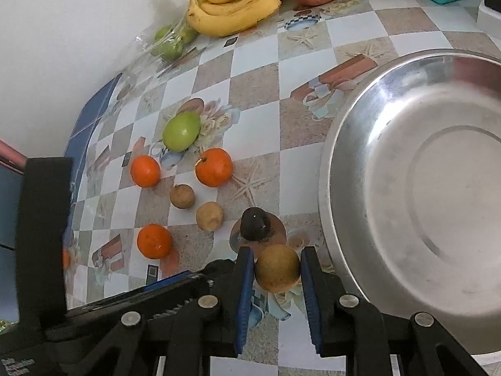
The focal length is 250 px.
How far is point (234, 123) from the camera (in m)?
0.269
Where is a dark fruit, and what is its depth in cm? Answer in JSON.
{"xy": [255, 223], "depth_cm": 19.3}
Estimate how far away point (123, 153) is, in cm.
36.1
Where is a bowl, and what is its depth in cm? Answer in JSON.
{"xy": [459, 194], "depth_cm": 15.0}
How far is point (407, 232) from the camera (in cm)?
16.0
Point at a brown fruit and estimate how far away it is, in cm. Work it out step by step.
Location: (209, 215)
Edges: (210, 201), (210, 232)
Size in pixels = 232 - 201 = 31 px
Real size ~ 2.7 cm
Distance from the camera = focal length * real size / size in pixels = 250 * 2.7 / 31 = 21.8 cm
